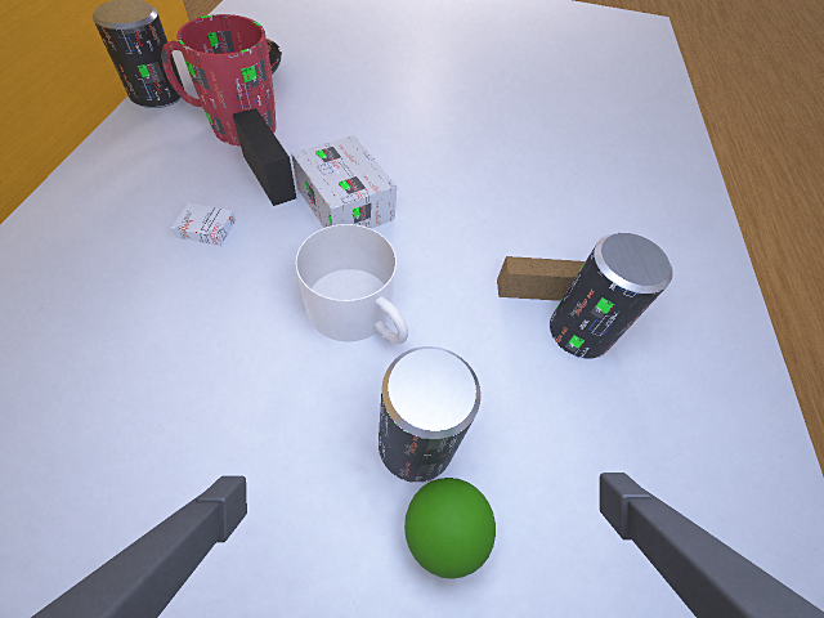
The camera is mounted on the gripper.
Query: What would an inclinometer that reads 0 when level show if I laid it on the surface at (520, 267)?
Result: 1 deg
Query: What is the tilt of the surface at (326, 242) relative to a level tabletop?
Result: 90 deg
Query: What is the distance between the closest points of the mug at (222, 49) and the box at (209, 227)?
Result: 5.0 inches
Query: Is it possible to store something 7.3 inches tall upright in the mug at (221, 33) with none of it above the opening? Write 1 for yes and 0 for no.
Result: 0
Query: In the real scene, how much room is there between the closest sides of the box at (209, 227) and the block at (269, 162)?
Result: 1.9 inches
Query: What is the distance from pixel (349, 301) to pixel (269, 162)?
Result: 8.5 inches
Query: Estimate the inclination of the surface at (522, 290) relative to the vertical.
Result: 0 deg
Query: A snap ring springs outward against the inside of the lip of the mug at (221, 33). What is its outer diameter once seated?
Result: 3.6 inches
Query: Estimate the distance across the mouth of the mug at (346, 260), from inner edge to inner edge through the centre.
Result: 3.5 inches
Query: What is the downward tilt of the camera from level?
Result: 56 deg
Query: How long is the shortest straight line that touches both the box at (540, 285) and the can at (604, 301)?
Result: 0.3 inches
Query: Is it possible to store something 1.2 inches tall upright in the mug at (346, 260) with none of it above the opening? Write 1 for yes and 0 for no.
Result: 1
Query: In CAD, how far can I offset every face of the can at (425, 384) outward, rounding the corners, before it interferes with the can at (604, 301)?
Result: 5.8 inches
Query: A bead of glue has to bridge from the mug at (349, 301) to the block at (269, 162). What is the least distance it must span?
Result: 5.0 inches
